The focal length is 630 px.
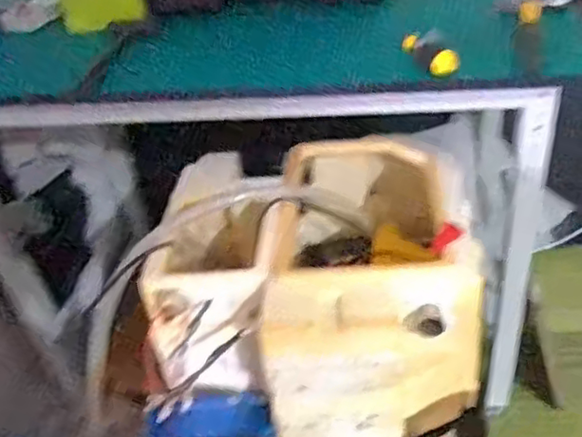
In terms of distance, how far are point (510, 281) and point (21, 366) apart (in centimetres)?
92.5

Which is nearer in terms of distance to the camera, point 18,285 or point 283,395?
point 283,395

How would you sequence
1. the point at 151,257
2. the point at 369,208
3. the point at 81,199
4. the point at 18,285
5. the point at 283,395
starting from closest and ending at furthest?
the point at 283,395
the point at 151,257
the point at 369,208
the point at 18,285
the point at 81,199

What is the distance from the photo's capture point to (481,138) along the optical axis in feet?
4.189

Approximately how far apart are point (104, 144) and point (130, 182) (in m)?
0.143

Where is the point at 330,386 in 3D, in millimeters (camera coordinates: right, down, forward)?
(43, 175, 660)

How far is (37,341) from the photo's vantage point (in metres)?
1.301

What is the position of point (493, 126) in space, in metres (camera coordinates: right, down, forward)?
(0.415, -0.188, 1.255)

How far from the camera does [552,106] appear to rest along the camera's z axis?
2.619ft

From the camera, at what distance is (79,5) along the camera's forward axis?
996 mm

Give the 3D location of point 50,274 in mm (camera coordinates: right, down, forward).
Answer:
(-476, 112, 1334)

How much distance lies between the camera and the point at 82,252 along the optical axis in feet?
4.682

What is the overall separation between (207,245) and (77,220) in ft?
1.661

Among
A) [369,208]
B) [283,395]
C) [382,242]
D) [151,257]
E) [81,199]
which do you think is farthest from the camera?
[81,199]

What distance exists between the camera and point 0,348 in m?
1.220

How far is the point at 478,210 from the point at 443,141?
178 mm

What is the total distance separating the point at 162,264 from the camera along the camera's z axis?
76.2cm

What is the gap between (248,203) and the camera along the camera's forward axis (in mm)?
923

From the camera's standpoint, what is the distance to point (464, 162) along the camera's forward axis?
51.56 inches

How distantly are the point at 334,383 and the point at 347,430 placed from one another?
0.085 m

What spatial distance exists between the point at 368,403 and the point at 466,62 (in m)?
0.655

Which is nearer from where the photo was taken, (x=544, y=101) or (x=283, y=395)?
(x=283, y=395)

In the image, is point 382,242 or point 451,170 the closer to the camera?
point 382,242
